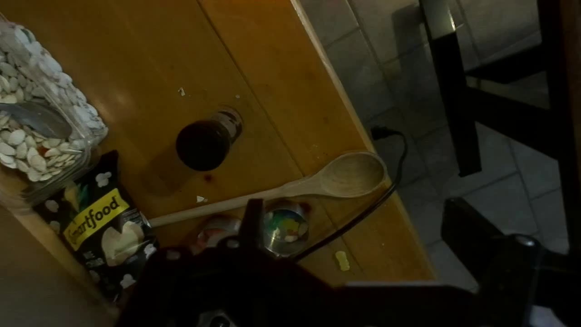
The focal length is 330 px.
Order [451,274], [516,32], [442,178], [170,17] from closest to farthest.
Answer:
[170,17], [516,32], [442,178], [451,274]

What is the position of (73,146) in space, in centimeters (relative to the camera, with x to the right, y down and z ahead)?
(-23.4, -2.0, 35.6)

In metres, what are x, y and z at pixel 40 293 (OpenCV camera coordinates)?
(-0.282, 0.143, 0.373)

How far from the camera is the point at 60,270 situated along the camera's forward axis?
0.41 metres

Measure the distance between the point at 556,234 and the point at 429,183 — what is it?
0.62 meters

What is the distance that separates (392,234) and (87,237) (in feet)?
1.19

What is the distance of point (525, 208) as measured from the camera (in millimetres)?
1375

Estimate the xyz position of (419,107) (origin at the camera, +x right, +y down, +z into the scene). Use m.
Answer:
(0.465, -0.213, 1.229)

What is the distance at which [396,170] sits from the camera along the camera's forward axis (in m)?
1.32

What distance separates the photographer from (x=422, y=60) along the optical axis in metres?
1.17

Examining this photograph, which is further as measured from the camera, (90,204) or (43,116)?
(90,204)

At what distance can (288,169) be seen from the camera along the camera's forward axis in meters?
0.39

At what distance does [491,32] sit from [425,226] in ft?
2.53

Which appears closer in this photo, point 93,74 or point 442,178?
point 93,74

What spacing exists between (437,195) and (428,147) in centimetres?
21.3

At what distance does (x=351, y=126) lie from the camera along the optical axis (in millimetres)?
368

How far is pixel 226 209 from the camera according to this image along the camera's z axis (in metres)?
0.41

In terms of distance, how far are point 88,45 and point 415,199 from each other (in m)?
1.26

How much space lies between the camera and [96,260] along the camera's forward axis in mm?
387

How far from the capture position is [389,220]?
1.341 ft

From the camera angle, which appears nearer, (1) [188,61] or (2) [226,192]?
(1) [188,61]

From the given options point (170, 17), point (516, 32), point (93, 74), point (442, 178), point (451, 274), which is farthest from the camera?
point (451, 274)

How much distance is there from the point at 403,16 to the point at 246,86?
3.176 feet
